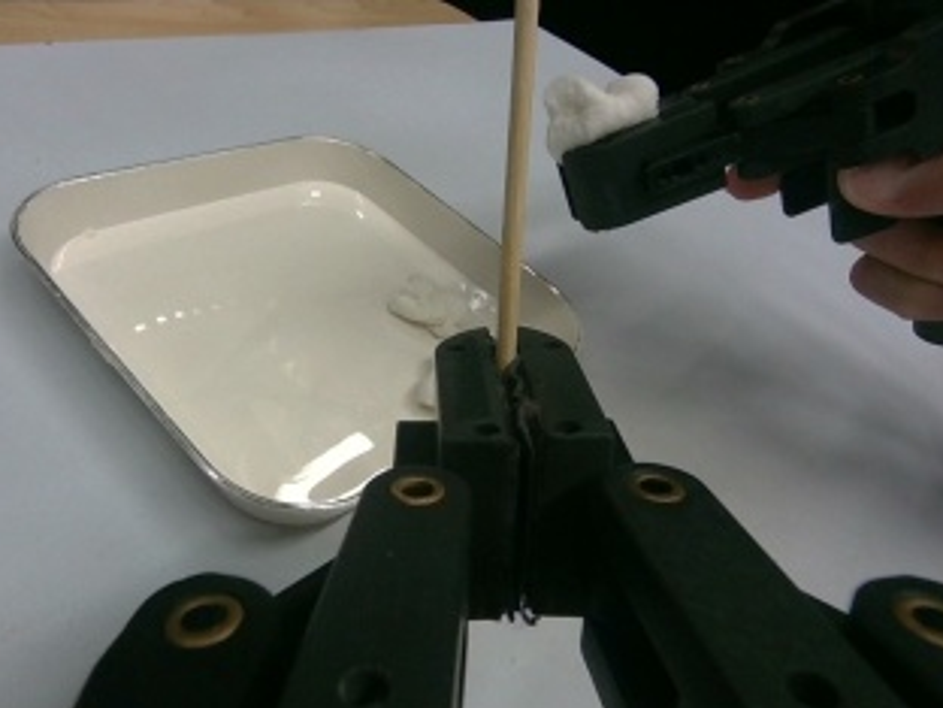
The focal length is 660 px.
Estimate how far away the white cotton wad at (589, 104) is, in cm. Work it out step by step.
Actual span ≈ 2.9 cm
Opposite edges: (547, 124), (649, 78)
Apparent span = √((649 - 547)² + (124 - 78)²) = 112 px
Depth = focal length × actual span / apparent span = 660 × 2.9 / 112 = 17.1 cm
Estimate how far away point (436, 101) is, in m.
0.394
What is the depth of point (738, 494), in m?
0.230
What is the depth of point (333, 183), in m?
0.291
